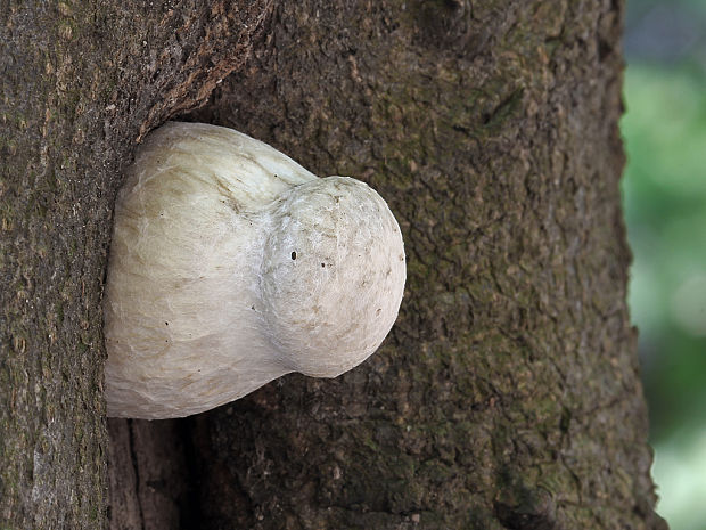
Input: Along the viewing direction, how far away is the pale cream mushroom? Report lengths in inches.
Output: 15.1 inches.
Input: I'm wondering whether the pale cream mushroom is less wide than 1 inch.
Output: Nope.
